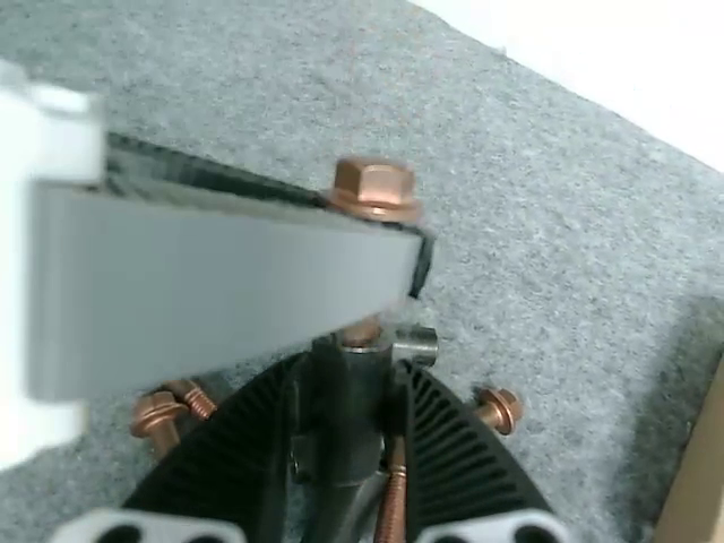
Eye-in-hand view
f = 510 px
Depth estimate for the dark sleeve, please. In inches, please.
Answer: ~5 in
From this vantage point, how far off is the bolt, in inches?
Answer: ~4 in
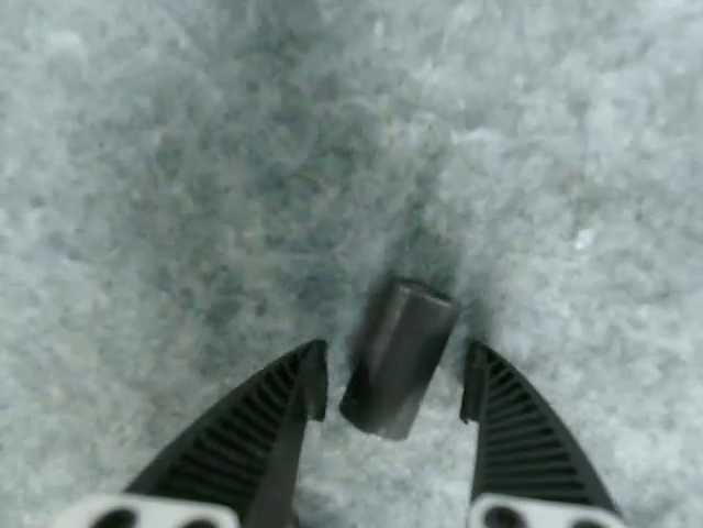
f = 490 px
Depth estimate for the dark sleeve, please. In inches, please.
Answer: ~5 in
From this vantage point, how far off is the grey mat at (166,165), in inches?
Answer: ~5 in
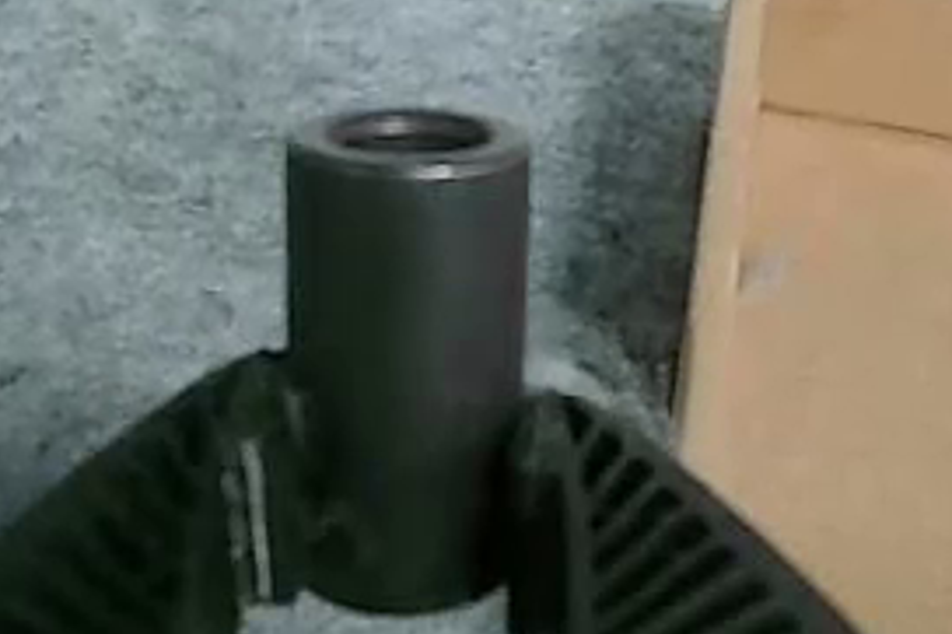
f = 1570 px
Depth estimate for the dark sleeve, please. In inches, please.
Answer: ~5 in
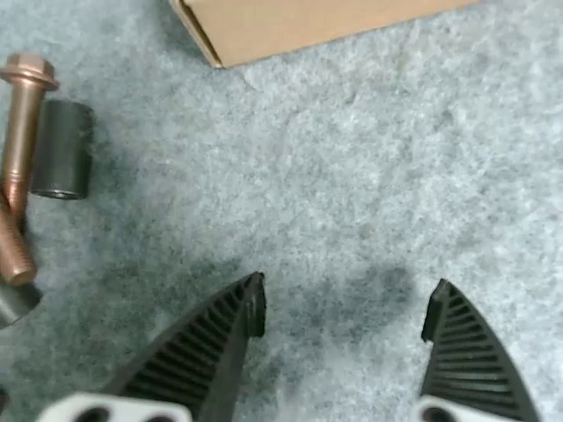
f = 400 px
Depth estimate for the box-side sleeve, please. In inches, please.
Answer: ~6 in
